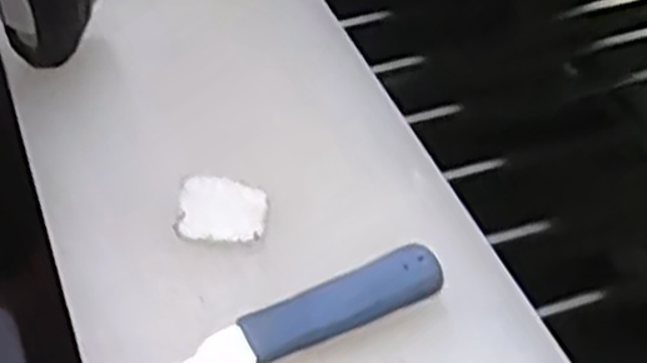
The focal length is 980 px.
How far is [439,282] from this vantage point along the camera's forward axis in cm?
54.7

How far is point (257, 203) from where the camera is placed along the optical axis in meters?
0.592

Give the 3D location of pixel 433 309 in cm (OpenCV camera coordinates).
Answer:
(5.9, 6.9, 53.9)

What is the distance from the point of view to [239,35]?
0.772 metres

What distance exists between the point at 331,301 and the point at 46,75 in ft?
1.052

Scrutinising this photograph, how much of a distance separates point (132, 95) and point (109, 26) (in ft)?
0.188

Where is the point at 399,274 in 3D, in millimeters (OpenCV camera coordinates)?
(41, 51, 540)

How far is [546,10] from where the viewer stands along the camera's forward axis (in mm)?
911

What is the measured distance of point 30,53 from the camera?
2.178 feet

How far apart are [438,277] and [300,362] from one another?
0.090 m

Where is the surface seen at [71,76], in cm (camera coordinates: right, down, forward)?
(-19.2, -8.0, 73.8)

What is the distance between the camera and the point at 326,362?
0.520 metres

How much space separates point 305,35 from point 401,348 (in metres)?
0.281

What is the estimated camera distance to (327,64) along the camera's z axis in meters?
0.702

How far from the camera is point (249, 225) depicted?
58.0 centimetres

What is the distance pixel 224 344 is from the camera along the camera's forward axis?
1.695 ft
